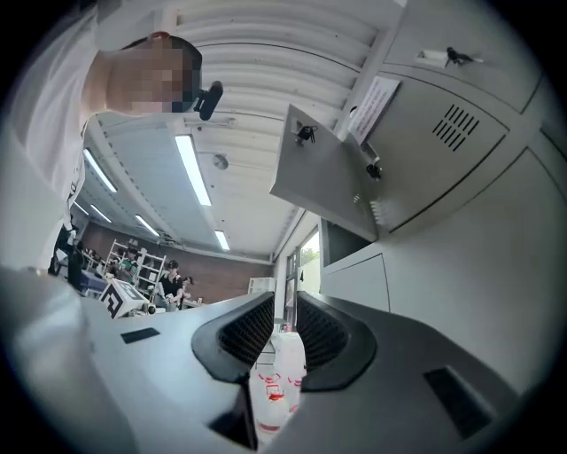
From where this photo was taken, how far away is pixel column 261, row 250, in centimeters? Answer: approx. 469.1 cm
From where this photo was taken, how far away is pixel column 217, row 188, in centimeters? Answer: approx. 219.9 cm
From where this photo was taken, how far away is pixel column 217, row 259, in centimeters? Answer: approx. 458.2 cm
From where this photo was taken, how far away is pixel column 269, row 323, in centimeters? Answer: approx. 9.3 cm
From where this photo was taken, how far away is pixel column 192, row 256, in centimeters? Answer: approx. 440.0 cm
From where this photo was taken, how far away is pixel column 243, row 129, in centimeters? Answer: approx. 133.2 cm
